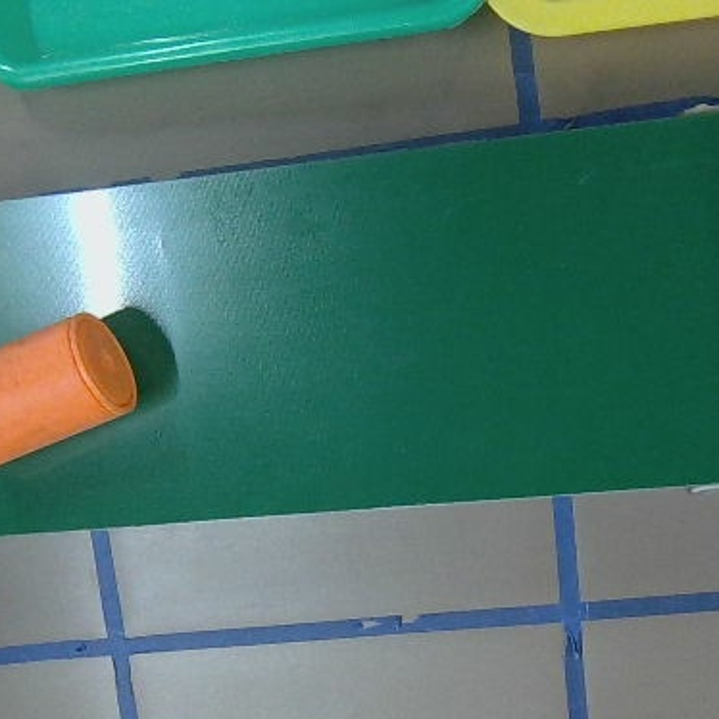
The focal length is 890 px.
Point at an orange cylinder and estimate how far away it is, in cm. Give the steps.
Pixel: (56, 383)
Edges: (1, 347), (42, 447)
Size in pixels = sqrt((42 - 1)^2 + (447 - 347)^2) = 108 px
Actual size ≈ 4.5 cm
Depth = focal length * actual size / size in pixels = 890 * 4.5 / 108 = 37.1 cm
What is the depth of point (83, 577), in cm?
48.6
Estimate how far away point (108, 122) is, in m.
0.448
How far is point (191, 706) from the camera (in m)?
0.491
